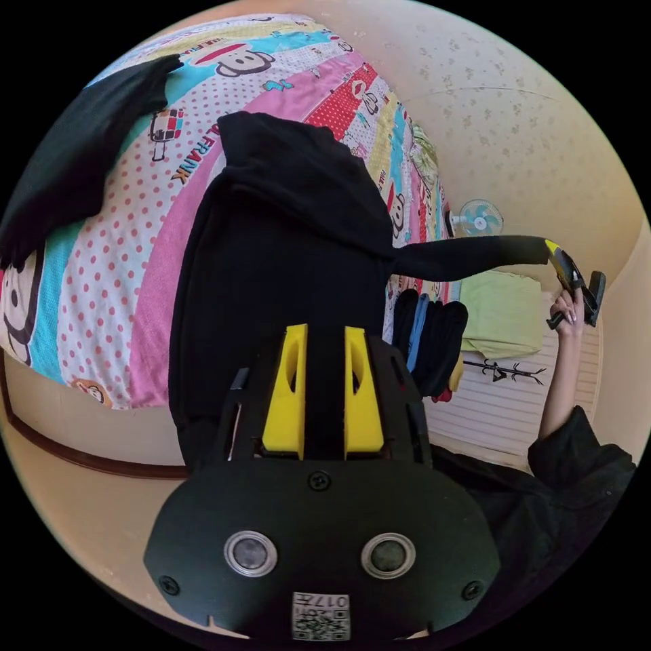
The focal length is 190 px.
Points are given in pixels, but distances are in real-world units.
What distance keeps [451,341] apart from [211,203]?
73.1 centimetres

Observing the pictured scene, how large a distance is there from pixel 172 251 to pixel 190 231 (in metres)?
0.04

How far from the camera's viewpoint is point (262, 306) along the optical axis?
26.7 centimetres

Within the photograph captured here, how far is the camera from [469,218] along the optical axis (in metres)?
1.11

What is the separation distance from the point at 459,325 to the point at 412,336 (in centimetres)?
17.6

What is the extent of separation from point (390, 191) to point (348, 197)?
31.8 cm

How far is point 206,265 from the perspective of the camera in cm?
20.6

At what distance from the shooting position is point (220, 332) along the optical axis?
0.740ft

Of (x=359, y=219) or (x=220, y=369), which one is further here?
(x=359, y=219)

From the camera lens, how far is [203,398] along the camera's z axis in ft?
0.69

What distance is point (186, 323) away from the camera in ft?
0.64

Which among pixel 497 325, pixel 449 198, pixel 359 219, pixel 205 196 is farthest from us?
pixel 497 325

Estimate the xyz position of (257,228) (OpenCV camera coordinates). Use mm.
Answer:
(-106, -149, 244)

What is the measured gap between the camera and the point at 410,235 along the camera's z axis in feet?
2.25

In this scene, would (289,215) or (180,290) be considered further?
(289,215)

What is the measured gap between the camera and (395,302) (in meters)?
0.63

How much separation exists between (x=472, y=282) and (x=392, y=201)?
1991 millimetres

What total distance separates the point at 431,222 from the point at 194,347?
1239 millimetres

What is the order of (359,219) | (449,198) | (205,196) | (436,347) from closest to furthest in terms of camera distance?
(205,196), (359,219), (436,347), (449,198)

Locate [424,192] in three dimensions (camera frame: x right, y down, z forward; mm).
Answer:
(540, -790, 841)

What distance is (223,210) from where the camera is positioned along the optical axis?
7.96 inches

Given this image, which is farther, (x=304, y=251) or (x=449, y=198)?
(x=449, y=198)

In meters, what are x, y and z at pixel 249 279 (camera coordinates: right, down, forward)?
(-0.114, -0.073, 0.249)
